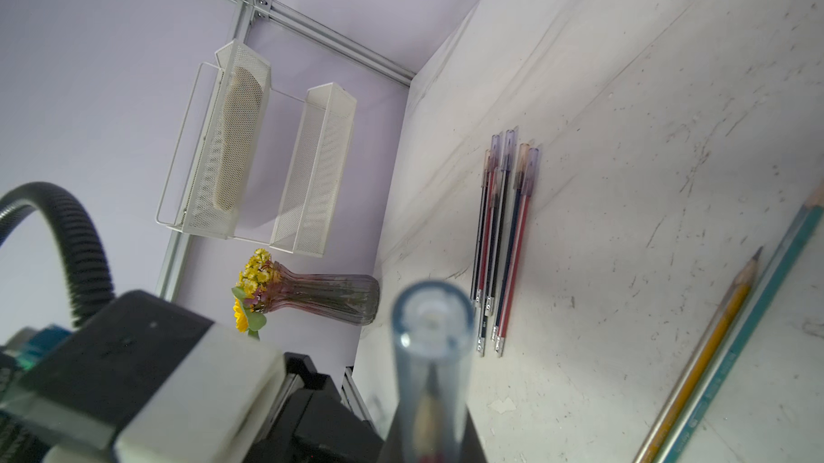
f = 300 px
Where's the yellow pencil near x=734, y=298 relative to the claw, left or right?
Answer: right
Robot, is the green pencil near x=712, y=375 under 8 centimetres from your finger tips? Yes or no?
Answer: no
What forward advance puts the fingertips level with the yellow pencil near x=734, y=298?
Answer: ~6.4 centimetres
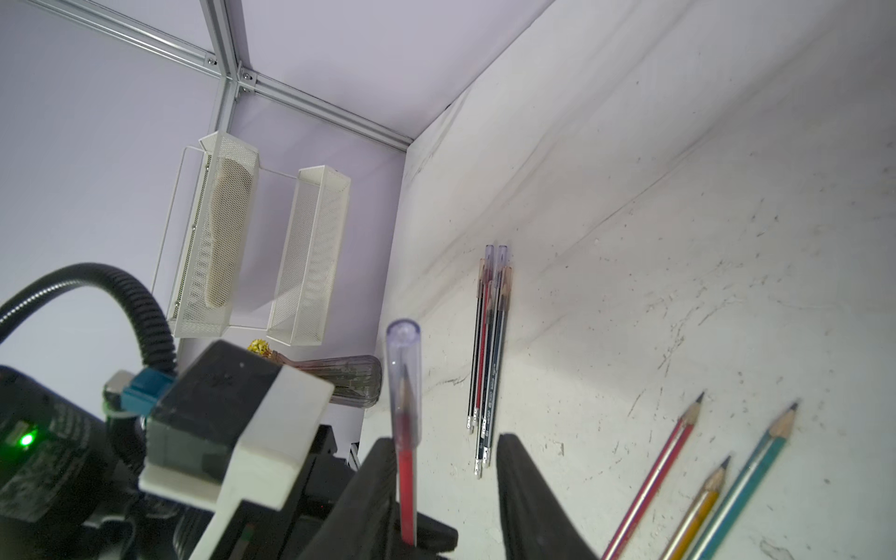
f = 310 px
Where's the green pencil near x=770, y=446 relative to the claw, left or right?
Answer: right
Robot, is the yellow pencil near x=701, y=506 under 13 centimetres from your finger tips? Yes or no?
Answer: no
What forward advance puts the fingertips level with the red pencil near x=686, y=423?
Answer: ~6.5 centimetres
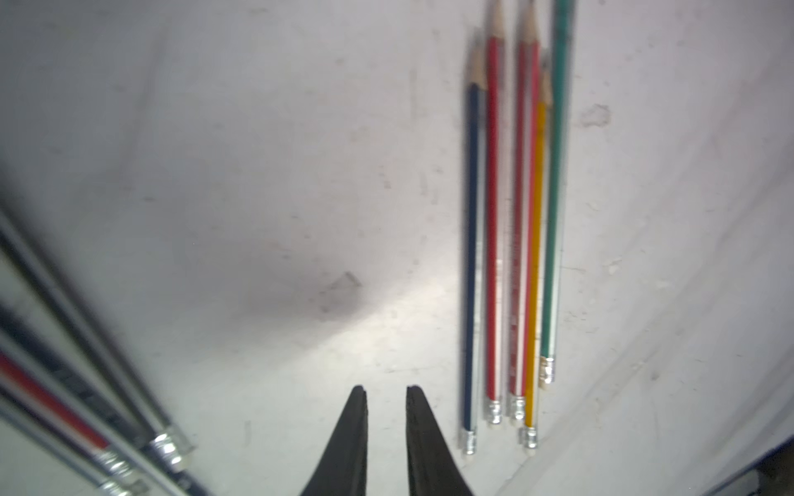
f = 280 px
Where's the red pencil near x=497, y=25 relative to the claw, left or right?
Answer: right
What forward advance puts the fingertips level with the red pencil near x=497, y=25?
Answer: ~6.8 centimetres
